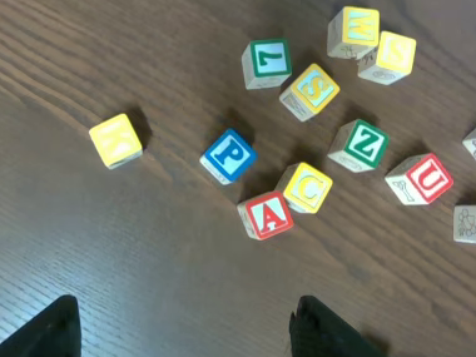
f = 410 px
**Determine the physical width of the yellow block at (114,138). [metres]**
About 0.03 m.

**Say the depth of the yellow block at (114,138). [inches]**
The camera is 12 in from the yellow block at (114,138).

